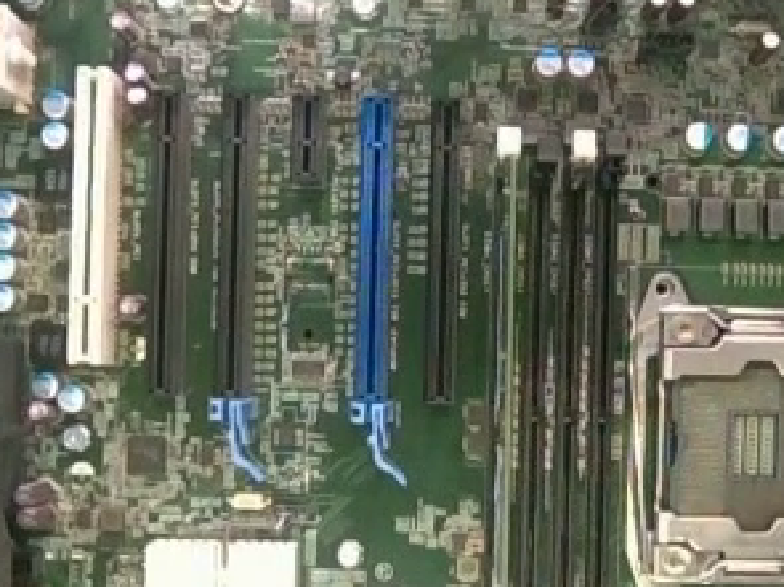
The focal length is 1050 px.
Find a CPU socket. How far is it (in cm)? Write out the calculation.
Position in the image: (758, 463)
Edges: (757, 584), (761, 308)
Apparent size = sqrt((761 - 757)^2 + (584 - 308)^2) = 276 px
Actual size ≈ 8.4 cm
Distance = focal length * actual size / apparent size = 1050 * 8.4 / 276 = 32.0 cm
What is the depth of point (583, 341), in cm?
32.1
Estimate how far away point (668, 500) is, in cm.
32.0
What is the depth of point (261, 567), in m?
0.312
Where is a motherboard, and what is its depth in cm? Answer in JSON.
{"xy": [532, 346], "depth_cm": 32.1}
